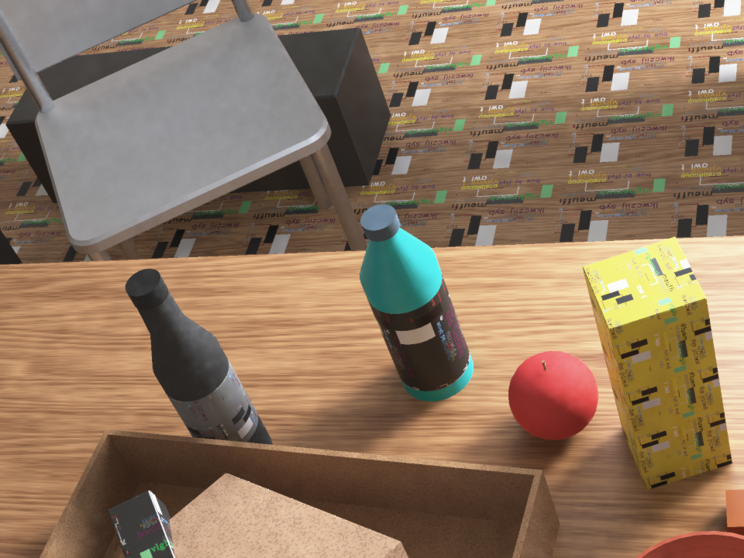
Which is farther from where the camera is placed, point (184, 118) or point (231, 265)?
point (184, 118)

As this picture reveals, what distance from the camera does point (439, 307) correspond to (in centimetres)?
114.5

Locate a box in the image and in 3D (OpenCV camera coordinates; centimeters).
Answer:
[660, 361], at (21.0, 6.0, 98.4)

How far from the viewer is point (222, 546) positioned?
104.2cm

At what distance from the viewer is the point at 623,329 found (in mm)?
954

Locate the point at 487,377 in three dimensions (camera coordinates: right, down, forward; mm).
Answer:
(104, 88, 1216)

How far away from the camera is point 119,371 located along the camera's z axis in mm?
1354

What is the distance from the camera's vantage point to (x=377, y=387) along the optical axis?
124.4 centimetres

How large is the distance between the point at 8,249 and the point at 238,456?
1.47 m

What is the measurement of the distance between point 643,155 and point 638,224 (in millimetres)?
181

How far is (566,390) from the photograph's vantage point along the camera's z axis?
3.612 ft

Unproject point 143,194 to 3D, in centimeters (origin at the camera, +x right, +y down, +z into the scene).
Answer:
(-35.3, -13.0, 209.6)

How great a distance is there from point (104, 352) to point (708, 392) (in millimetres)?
639

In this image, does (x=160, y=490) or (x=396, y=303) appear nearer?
(x=396, y=303)

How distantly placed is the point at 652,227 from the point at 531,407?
1.35 metres

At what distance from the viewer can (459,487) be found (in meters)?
1.08

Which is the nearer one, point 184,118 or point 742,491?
point 742,491

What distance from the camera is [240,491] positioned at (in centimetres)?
110.2
